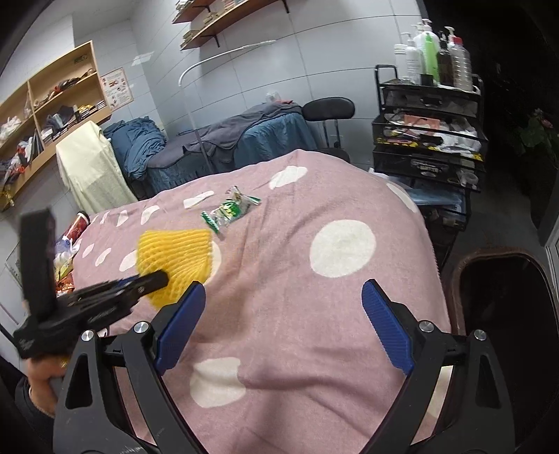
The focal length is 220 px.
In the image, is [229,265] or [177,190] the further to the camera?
[177,190]

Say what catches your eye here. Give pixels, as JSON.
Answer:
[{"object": "dark bin", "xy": [503, 304]}, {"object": "net", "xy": [178, 254]}]

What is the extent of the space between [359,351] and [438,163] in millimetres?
530

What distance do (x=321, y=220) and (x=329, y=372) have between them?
0.542ft

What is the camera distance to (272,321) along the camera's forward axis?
200 millimetres

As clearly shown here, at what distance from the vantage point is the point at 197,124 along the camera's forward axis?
78.08 inches

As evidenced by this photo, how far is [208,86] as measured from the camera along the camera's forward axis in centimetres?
155.0

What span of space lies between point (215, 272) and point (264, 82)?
1.442m

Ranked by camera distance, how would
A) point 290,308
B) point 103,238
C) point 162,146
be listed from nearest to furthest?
point 290,308 → point 103,238 → point 162,146

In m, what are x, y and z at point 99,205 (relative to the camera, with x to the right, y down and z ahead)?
(-1.358, -0.150, 1.142)

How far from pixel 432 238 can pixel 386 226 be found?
49.2cm

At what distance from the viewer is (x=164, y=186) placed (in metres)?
1.447

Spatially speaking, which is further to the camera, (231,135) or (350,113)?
(350,113)

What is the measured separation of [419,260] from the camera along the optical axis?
0.608 feet

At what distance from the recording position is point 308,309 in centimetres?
18.1

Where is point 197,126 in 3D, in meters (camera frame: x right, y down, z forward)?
(-0.926, -1.063, 1.998)

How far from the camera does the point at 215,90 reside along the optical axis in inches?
60.48

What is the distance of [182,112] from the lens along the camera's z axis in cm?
200.3
